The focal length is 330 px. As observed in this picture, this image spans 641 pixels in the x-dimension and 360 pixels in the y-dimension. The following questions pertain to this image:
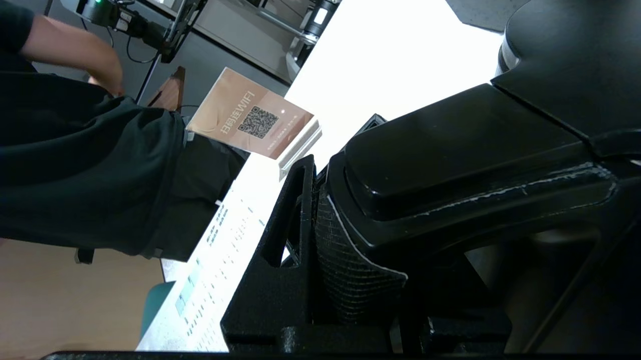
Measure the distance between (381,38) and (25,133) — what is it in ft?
2.098

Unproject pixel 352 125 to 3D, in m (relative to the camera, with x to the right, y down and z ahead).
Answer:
(0.043, -0.077, 0.437)

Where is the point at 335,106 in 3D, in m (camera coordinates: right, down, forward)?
(0.022, -0.110, 0.467)

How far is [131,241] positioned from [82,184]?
15.7cm

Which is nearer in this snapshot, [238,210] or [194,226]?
[238,210]

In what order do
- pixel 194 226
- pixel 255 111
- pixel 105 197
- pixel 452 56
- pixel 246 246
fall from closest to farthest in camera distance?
pixel 452 56, pixel 255 111, pixel 246 246, pixel 105 197, pixel 194 226

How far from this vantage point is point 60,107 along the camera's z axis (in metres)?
0.628

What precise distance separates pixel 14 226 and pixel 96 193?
141mm

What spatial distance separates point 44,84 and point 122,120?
14.0 cm

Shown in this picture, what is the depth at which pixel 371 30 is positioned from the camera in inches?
17.93

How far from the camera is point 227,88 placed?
401 mm

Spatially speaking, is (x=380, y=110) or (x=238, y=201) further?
(x=238, y=201)

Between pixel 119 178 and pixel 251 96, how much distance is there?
0.397 meters

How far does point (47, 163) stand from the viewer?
0.584 m

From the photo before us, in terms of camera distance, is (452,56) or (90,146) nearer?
(452,56)

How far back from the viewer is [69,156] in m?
0.605

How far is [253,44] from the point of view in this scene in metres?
1.685

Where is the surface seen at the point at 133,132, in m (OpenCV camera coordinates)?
(-0.390, -0.106, 0.678)

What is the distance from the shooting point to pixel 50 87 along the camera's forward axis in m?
0.621

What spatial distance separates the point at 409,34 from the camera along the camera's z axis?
41.0 centimetres

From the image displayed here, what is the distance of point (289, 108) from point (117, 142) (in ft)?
1.394

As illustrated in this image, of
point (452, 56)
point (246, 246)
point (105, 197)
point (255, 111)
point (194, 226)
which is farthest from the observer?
point (194, 226)

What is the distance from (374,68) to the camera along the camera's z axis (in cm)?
43.6
